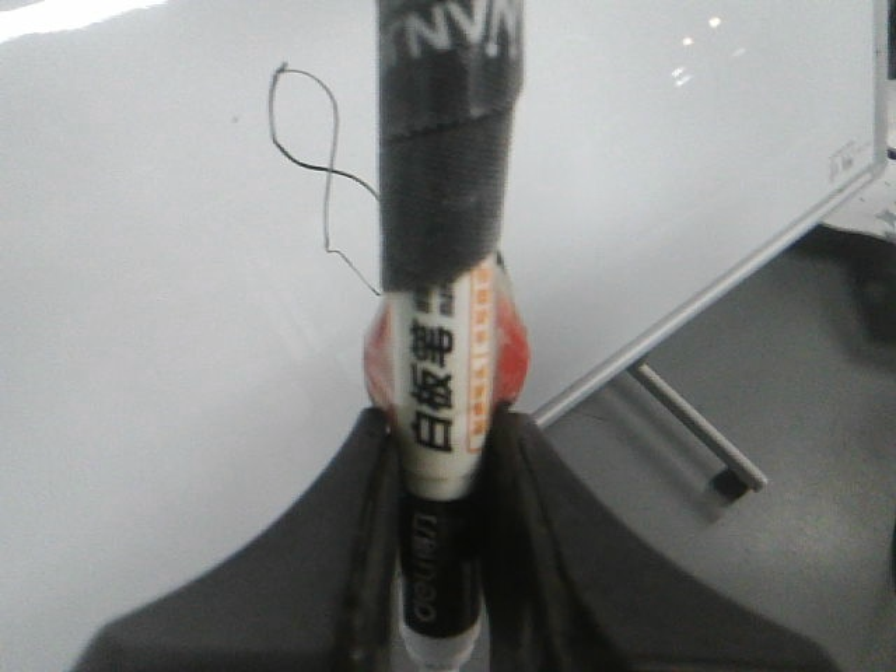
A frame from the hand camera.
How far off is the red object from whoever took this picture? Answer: 4.6 inches.
